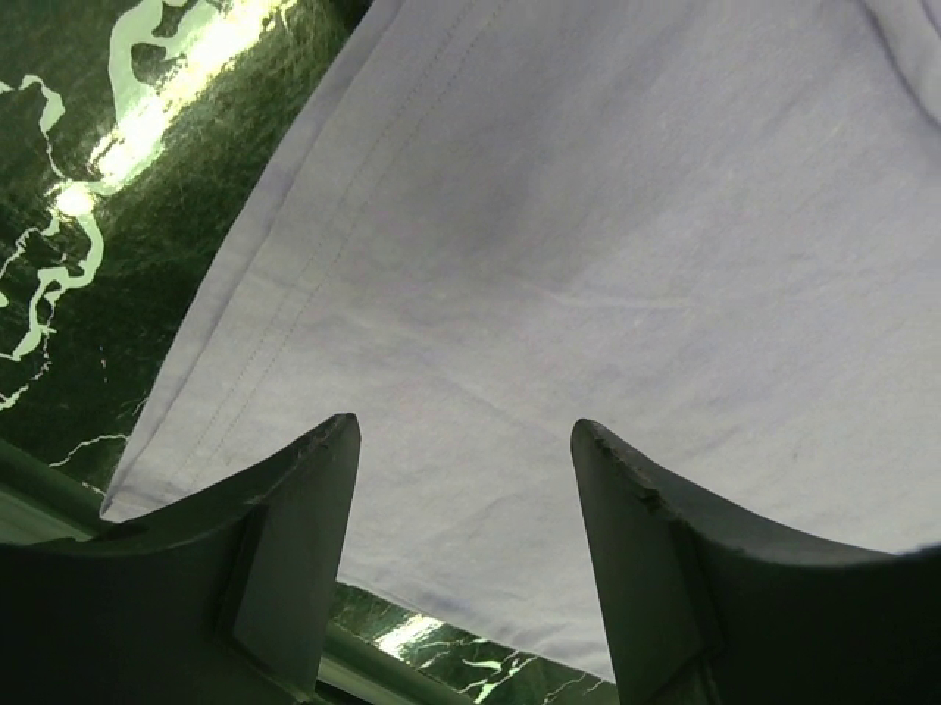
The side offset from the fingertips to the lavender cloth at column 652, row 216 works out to 6 cm to the right.
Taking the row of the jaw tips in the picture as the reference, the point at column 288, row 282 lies above it.
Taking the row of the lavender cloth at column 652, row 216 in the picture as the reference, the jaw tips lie below it.
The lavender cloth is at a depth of 18 cm.
